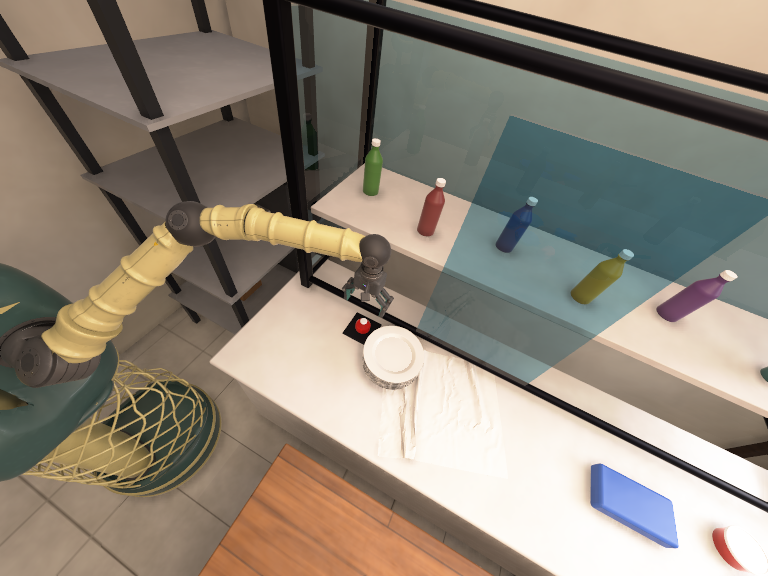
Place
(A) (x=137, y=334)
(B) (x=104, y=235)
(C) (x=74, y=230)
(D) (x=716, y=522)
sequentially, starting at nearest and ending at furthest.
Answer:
(D) (x=716, y=522)
(C) (x=74, y=230)
(B) (x=104, y=235)
(A) (x=137, y=334)

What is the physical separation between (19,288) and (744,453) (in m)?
3.614

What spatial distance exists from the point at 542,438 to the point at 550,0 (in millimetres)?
1658

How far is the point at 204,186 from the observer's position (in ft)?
4.256

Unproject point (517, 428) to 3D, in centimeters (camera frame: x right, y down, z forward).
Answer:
(54.7, 57.5, 118.2)

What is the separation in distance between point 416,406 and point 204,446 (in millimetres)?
1255

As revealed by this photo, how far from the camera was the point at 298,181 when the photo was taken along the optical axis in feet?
3.294

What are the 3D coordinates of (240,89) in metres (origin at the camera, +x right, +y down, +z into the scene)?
(-0.516, -0.713, 1.037)

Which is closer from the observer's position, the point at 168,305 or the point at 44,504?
the point at 44,504

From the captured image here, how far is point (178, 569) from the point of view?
1387 mm

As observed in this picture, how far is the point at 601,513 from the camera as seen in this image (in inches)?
40.77

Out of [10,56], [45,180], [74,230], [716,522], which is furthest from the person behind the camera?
[74,230]

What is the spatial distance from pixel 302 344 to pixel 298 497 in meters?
0.559

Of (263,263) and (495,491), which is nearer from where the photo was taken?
(495,491)

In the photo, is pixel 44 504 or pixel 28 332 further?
pixel 44 504

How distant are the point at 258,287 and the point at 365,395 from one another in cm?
123.8

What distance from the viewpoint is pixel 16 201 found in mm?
1224

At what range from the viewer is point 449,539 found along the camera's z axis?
1.595 meters

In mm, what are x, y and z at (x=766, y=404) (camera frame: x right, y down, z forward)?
(1126, 343, 850)

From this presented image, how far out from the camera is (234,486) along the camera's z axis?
5.286ft

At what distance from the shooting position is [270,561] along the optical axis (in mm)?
916

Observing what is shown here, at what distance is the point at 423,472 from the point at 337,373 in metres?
0.490

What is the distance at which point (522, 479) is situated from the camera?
3.506ft
